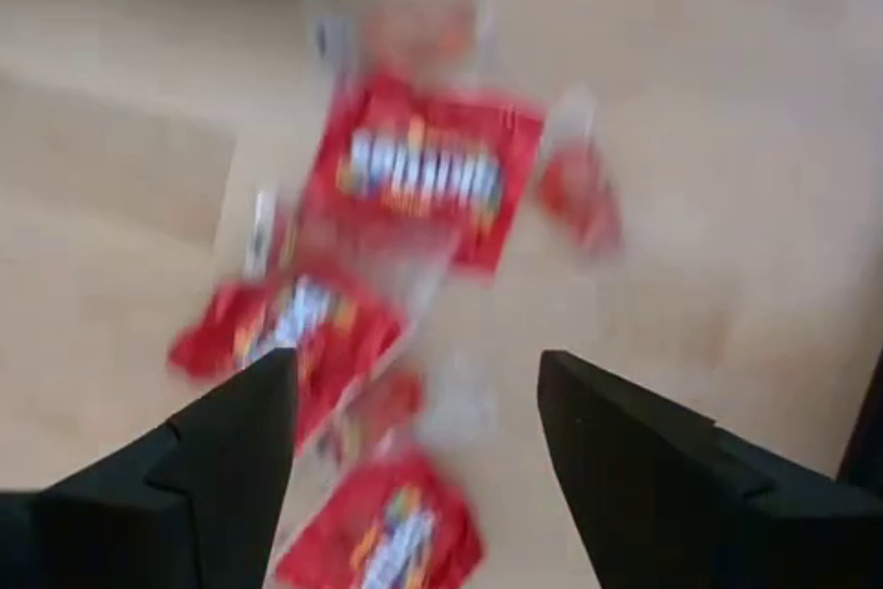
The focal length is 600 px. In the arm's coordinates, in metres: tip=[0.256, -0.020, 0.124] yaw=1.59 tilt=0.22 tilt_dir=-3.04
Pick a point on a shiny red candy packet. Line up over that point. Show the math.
Shiny red candy packet: pixel (428, 150)
Where the gripper would land: (395, 267)
Offset right in the image ≈ 0.012 m
Offset up in the image ≈ 0.045 m
Image right, in the arm's axes = (cos(yaw), sin(yaw)) = (cos(1.59), sin(1.59)) = (-0.019, 1.000)
Image up, in the arm's axes = (-sin(yaw), cos(yaw)) = (-1.000, -0.019)
Move = offset right · image right + offset up · image up = 0.012 · (-0.019, 1.000) + 0.045 · (-1.000, -0.019) = (-0.045, 0.011) m
New position = tip + move = (0.256, -0.020) + (-0.045, 0.011) = (0.211, -0.009) m
Length of the move = √((-0.045)² + 0.011²) = 0.046 m
Lined up before the move (within 0.02 m)? 0.046 ≥ 0.02, so no
